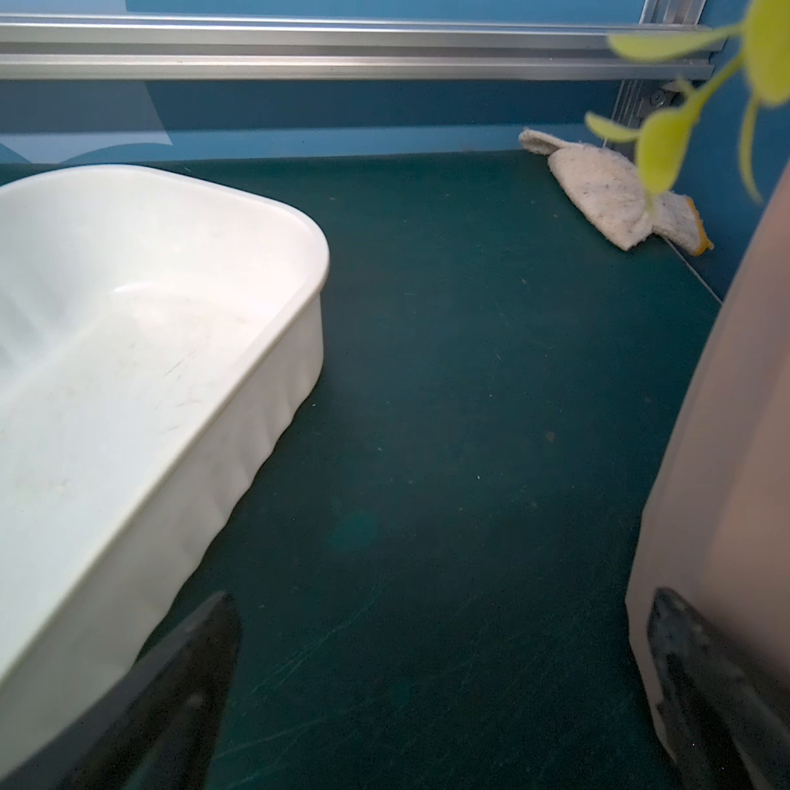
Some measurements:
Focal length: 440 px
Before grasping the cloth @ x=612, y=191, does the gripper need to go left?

No.

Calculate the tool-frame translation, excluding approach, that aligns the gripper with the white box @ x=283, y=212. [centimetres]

8.2 left, then 5.7 up

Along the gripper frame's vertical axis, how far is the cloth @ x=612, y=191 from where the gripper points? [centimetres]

5.2 up

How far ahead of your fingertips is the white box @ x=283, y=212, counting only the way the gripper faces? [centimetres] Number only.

16.9

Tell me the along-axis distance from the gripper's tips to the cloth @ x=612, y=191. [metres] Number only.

0.325

